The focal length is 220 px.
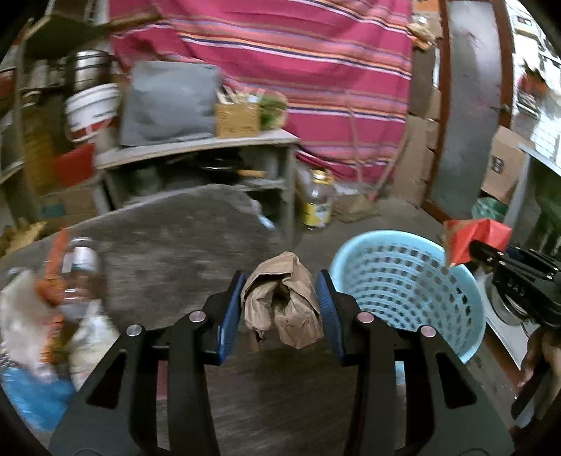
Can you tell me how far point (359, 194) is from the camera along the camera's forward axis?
1363 millimetres

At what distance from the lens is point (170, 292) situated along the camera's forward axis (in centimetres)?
23.5

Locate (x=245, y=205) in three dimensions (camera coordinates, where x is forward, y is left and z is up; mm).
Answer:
(425, 68, 37)

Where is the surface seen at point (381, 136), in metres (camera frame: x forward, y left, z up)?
(1.290, -0.696, 0.600)

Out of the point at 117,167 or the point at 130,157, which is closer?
the point at 130,157

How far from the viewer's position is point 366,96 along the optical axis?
44.56 inches

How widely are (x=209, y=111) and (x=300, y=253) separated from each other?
0.75m

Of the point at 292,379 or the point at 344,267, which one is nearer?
the point at 292,379

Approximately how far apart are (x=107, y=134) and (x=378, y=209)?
1.69 m

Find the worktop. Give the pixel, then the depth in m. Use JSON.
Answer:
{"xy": [168, 239], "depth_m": 0.323}

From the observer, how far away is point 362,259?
33.5cm

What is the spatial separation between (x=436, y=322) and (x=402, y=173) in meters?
1.48

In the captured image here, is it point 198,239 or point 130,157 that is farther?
point 130,157

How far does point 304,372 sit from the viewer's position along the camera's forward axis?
0.521 ft

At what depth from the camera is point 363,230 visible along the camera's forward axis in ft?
4.01

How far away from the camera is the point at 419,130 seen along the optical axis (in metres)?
1.27

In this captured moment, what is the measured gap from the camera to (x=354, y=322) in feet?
0.24

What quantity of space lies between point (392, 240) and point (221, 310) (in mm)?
332
